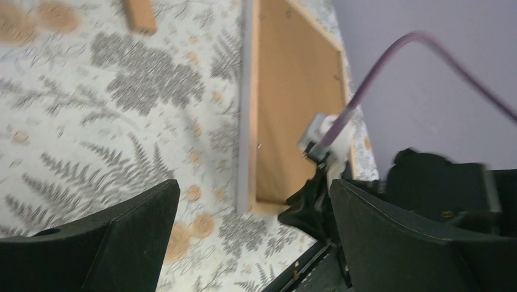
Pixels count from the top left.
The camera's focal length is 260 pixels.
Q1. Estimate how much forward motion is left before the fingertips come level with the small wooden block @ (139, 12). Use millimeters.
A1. approx. 219 millimetres

